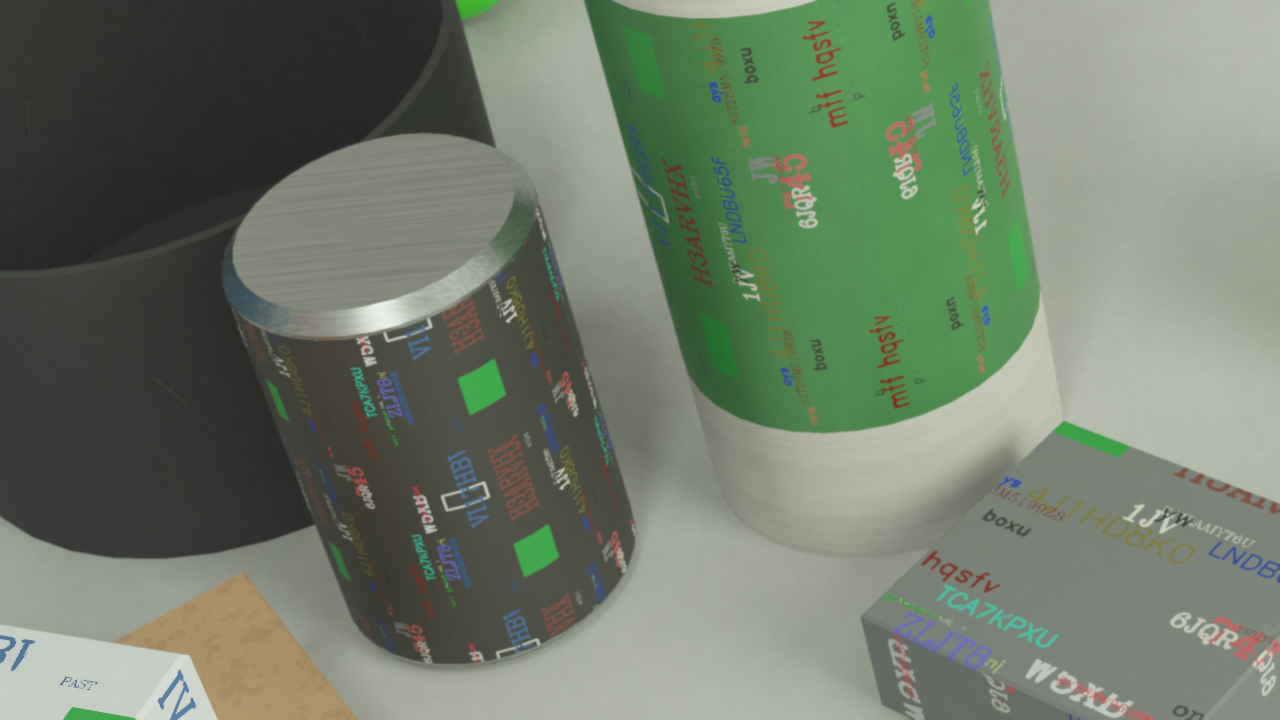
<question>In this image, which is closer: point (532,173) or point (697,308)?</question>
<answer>point (697,308)</answer>
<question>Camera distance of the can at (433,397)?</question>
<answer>around 661 millimetres</answer>
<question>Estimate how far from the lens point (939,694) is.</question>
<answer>around 654 millimetres</answer>
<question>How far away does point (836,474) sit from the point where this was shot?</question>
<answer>around 699 millimetres</answer>
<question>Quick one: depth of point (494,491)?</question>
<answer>around 680 millimetres</answer>
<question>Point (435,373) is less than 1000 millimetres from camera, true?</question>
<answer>yes</answer>
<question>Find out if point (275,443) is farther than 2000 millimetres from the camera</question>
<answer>no</answer>
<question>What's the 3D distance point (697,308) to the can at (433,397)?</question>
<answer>around 68 millimetres</answer>
